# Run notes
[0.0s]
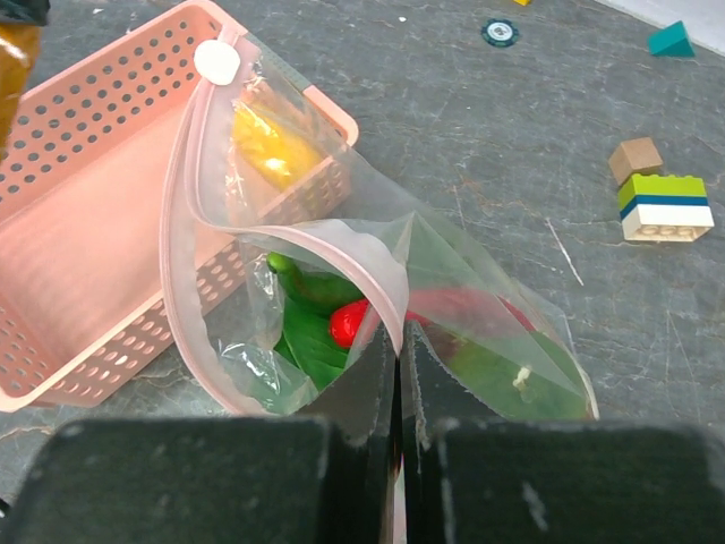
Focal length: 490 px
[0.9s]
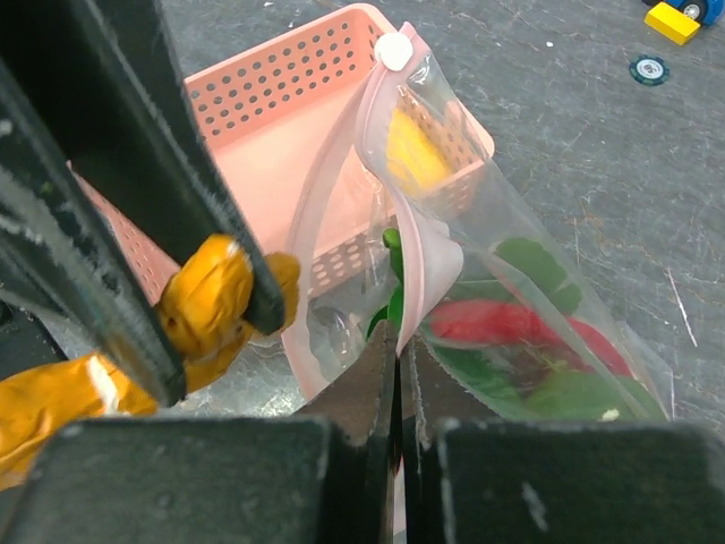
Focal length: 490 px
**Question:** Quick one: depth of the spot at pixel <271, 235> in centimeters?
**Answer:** 44.8 centimeters.

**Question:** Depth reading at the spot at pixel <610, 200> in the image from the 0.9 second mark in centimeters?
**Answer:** 42.9 centimeters.

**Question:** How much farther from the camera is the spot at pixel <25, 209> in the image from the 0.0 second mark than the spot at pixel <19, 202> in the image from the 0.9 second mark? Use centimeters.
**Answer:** 36.2 centimeters.

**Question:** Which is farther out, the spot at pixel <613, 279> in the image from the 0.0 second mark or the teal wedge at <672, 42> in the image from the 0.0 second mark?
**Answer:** The teal wedge at <672, 42> in the image from the 0.0 second mark.

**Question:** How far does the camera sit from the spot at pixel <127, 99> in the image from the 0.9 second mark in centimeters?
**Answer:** 9.2 centimeters.

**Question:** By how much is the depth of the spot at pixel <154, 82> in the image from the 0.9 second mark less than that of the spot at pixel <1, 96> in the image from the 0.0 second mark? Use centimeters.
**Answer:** 10.5 centimeters.

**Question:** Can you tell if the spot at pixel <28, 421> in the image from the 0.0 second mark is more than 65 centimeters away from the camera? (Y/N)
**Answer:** N.

